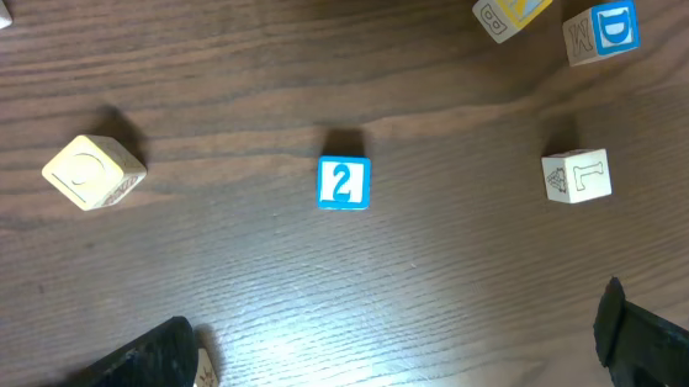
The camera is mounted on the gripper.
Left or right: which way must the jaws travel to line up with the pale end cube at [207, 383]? left
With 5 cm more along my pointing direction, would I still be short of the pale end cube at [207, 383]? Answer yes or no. yes
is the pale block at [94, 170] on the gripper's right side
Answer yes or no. no
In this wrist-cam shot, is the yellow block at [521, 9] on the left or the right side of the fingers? right
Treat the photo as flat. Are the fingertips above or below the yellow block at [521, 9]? below
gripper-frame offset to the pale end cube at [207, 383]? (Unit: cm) 11.2 cm left, then 13.5 cm down, then 10.2 cm forward
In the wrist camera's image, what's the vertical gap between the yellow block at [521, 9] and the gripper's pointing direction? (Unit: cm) 7.5 cm up
